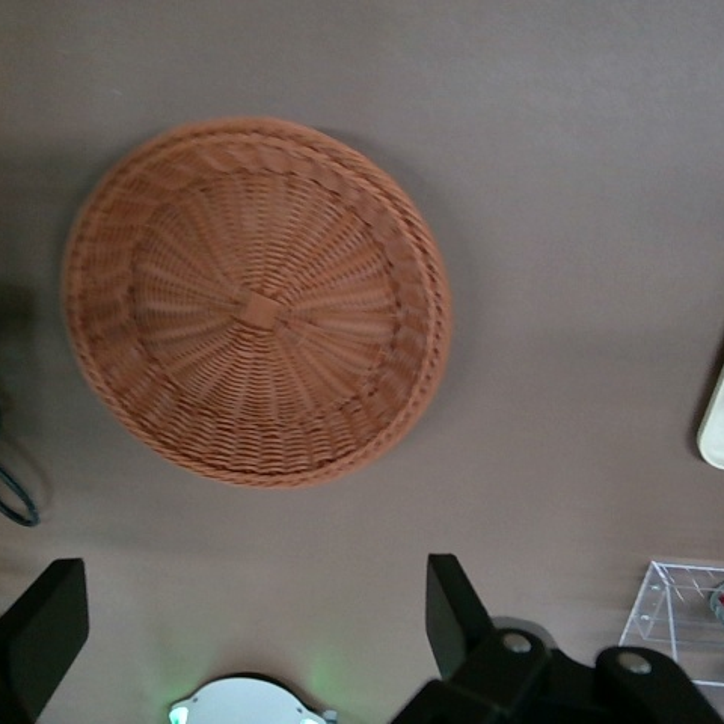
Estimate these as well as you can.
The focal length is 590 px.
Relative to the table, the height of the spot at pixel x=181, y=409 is 2.1 centimetres.
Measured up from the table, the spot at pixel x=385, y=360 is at 1.7 centimetres.
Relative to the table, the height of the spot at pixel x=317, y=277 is 1.5 centimetres.
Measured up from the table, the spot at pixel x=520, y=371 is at 0.0 centimetres.
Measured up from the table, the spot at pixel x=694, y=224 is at 0.0 centimetres.
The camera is 46.4 centimetres above the table.
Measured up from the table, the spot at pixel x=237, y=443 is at 2.8 centimetres.
